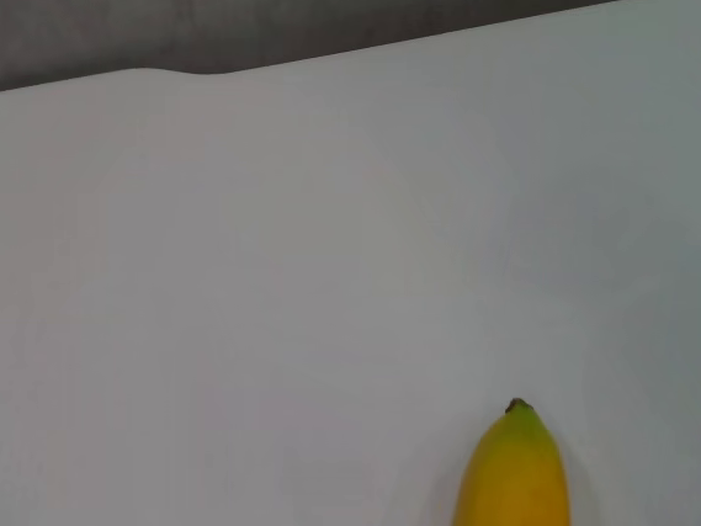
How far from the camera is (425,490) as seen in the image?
26.9 centimetres

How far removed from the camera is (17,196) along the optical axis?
0.398 meters

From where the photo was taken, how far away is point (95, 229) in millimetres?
377

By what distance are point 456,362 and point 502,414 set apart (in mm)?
29

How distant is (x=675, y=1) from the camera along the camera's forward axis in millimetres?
504

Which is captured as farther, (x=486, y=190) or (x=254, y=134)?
(x=254, y=134)

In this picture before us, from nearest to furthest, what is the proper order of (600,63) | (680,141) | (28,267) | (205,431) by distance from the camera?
1. (205,431)
2. (28,267)
3. (680,141)
4. (600,63)

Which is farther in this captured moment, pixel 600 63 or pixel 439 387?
pixel 600 63

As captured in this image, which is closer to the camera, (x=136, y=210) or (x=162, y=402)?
(x=162, y=402)

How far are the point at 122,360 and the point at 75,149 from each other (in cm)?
16.2

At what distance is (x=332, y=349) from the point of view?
31.6 centimetres

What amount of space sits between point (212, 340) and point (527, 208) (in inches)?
6.57

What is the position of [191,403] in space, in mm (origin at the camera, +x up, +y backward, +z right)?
(-56, -300, -63)

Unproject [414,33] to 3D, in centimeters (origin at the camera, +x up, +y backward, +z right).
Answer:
(16.2, -53.0, 4.5)

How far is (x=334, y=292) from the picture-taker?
13.35 inches

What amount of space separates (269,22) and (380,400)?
11.70 inches

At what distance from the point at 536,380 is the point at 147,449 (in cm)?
15.3

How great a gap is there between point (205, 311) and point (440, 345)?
0.346 ft

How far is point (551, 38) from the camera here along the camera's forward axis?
481 millimetres

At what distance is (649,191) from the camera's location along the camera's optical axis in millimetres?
377

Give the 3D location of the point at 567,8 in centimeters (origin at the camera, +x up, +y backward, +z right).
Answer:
(18.6, -54.7, 15.7)

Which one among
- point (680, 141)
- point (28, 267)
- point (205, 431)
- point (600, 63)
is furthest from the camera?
point (600, 63)

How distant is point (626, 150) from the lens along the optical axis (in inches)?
15.78
